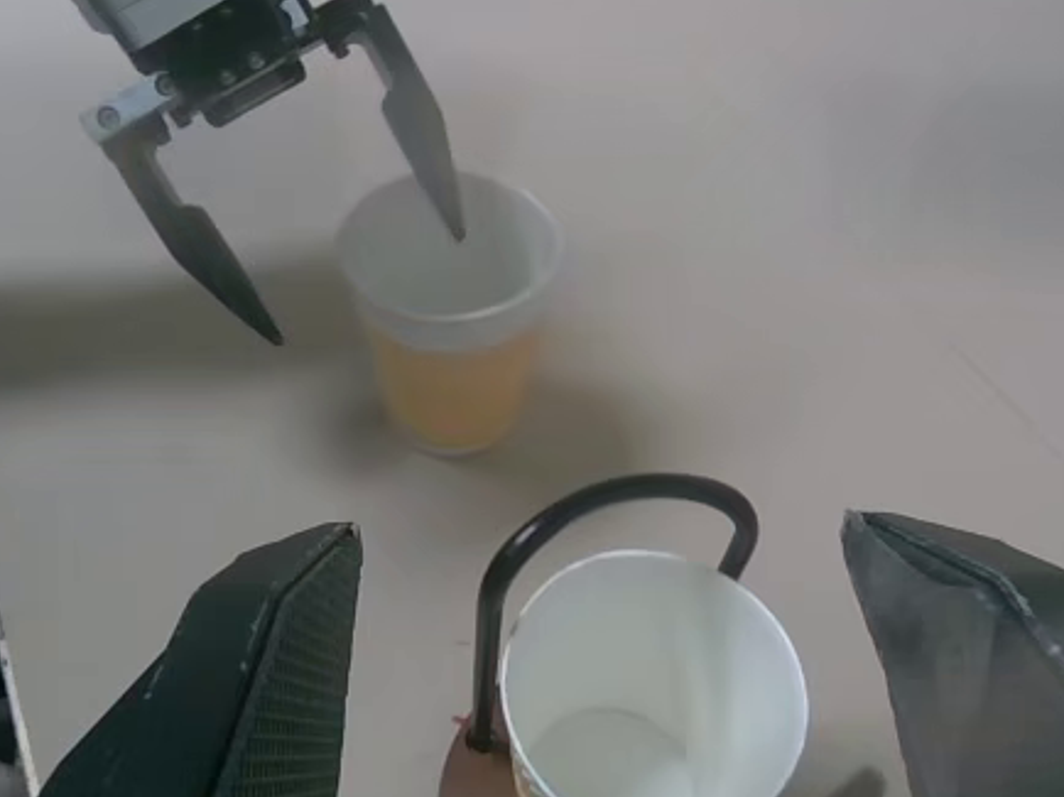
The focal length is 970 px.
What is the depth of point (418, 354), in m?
0.321
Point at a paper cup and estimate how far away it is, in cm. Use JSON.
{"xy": [476, 329], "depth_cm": 30.7}
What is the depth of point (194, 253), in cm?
29.7
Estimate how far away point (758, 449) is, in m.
0.374
